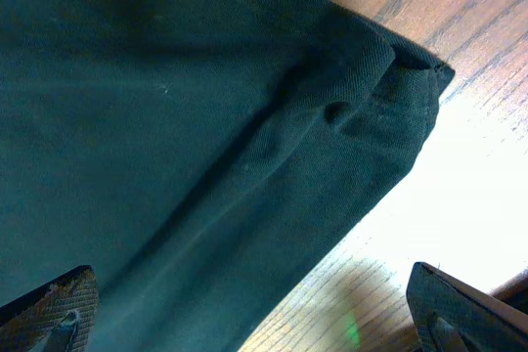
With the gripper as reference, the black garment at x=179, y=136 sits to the left.
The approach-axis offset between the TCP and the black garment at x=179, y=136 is 10.0 cm.
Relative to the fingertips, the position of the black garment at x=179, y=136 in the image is higher.
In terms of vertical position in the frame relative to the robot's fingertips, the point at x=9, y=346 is further down.
